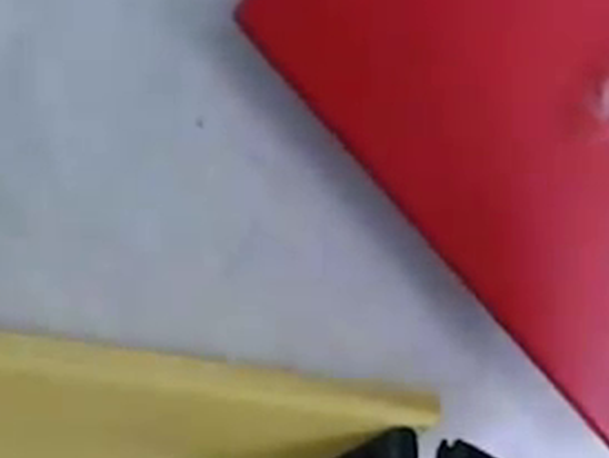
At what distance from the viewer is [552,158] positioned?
0.335ft

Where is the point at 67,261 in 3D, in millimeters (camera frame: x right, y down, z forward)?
(-26, 4, 119)

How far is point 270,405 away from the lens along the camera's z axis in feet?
0.377

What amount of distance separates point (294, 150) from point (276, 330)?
0.84 inches

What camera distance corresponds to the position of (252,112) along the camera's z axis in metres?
0.113

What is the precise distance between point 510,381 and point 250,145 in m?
0.041

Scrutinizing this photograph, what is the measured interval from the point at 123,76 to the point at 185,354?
3.2 cm

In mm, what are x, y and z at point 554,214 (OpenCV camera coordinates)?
(26, -2, 103)

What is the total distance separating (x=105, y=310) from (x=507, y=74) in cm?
5.3

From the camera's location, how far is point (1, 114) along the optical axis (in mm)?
116

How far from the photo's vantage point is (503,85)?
10.1cm

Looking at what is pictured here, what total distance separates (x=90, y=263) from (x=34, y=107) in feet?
0.058

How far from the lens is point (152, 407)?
0.116m

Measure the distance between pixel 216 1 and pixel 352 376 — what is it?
45 millimetres

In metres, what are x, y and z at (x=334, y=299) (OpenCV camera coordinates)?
(0.003, 0.008, 0.117)

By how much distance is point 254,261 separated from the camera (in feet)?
0.384

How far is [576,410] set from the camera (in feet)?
0.354

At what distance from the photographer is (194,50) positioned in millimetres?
112
